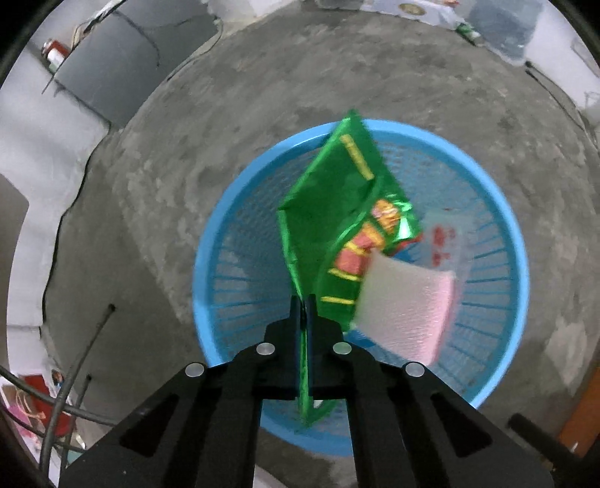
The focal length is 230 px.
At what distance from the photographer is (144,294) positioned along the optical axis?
37.1 cm

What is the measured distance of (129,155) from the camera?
47.6 cm

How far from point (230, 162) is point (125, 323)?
410 millimetres

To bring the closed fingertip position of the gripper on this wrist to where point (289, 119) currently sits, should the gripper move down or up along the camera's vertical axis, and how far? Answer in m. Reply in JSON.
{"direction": "up", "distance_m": 0.274}

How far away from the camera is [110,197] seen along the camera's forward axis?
1.500 feet

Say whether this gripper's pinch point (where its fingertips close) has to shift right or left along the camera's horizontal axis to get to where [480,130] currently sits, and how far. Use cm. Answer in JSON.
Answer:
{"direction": "right", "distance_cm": 33.4}

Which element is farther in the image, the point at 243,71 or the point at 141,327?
the point at 243,71

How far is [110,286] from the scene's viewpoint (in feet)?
1.302

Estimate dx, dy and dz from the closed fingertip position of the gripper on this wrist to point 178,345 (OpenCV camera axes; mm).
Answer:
(-228, 137, 208)

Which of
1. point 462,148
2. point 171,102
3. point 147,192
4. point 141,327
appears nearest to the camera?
point 462,148

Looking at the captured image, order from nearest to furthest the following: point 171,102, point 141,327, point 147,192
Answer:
point 141,327 < point 147,192 < point 171,102

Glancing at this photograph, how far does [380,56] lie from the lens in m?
0.383

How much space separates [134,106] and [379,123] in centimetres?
83.7

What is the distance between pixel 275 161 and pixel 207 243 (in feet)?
0.229

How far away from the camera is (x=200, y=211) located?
379mm

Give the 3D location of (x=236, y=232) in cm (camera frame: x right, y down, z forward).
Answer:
(-4.6, -1.0, 14.5)

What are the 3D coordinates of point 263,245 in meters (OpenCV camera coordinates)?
(-0.031, -0.001, 0.162)

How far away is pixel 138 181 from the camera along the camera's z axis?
44.0 cm

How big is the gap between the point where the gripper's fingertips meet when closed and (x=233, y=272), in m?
0.054

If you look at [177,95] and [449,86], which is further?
[177,95]

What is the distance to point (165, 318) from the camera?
1.155 feet

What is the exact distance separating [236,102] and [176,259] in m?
0.357

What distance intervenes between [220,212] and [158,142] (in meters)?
0.518

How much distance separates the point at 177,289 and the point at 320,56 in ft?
1.949

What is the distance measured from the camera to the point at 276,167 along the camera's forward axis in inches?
5.88

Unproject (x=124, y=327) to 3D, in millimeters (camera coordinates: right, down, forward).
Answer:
(-401, 177, 367)
